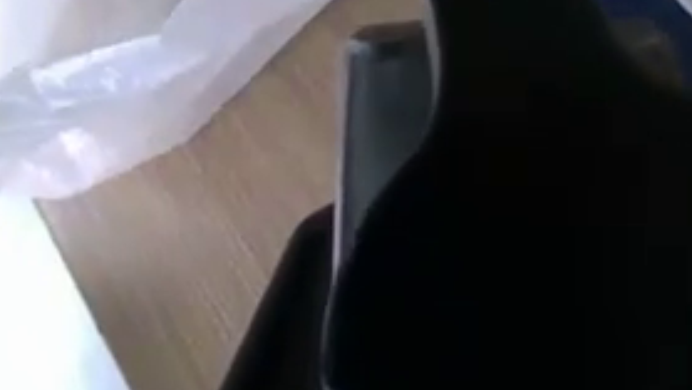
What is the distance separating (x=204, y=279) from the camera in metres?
0.308

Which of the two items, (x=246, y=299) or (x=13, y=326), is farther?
(x=13, y=326)

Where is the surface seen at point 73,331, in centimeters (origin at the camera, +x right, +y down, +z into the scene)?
(-50.7, 25.8, 154.6)

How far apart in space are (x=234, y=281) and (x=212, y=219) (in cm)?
2.7

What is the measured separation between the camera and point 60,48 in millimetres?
313

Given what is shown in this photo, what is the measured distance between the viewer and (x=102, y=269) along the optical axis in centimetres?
34.4

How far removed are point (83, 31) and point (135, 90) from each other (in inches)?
3.39

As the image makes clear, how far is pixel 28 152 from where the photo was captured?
0.919 feet

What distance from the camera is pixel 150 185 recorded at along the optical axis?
336 mm

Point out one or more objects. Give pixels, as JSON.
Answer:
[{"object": "dark pack", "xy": [611, 326]}]

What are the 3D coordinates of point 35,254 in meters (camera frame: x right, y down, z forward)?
(-0.603, 0.120, 1.637)

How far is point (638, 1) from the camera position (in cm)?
17.2

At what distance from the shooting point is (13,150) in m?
0.276

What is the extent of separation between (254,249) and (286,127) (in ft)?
0.148

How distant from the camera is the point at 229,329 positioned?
11.65 inches

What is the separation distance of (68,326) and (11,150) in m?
1.375
